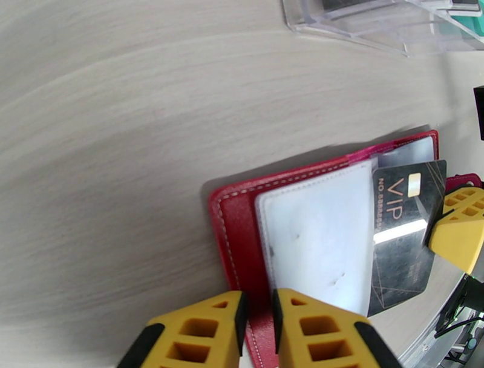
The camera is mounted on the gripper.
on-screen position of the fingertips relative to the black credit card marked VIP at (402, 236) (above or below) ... below
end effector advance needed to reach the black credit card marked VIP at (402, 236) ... 25 mm
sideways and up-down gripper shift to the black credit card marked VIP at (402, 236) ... 75 mm right; 10 mm up
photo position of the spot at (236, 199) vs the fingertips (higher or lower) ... higher
